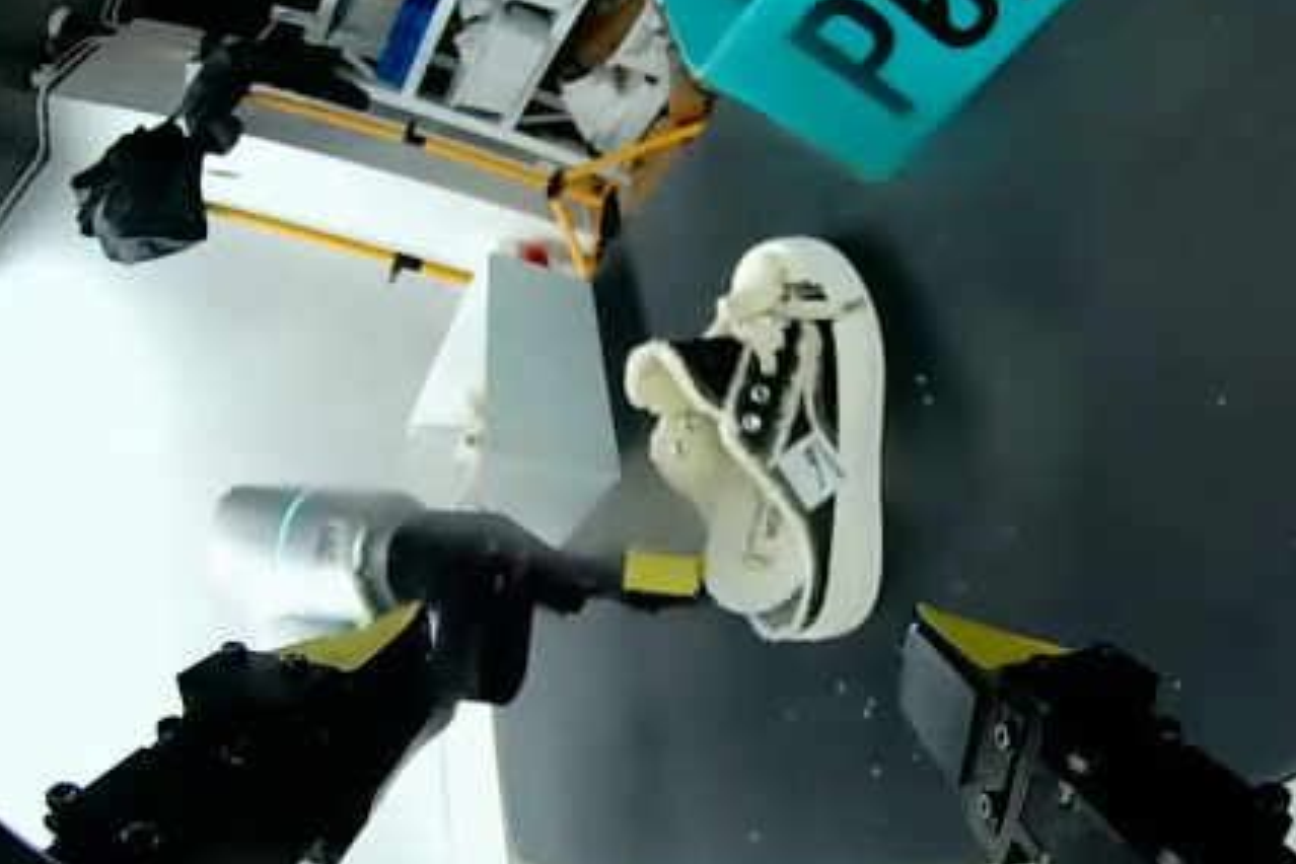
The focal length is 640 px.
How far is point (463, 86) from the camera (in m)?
2.12
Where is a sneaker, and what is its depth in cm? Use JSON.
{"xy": [768, 406], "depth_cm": 34.9}
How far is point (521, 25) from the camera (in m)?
1.99
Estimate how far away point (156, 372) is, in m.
1.51
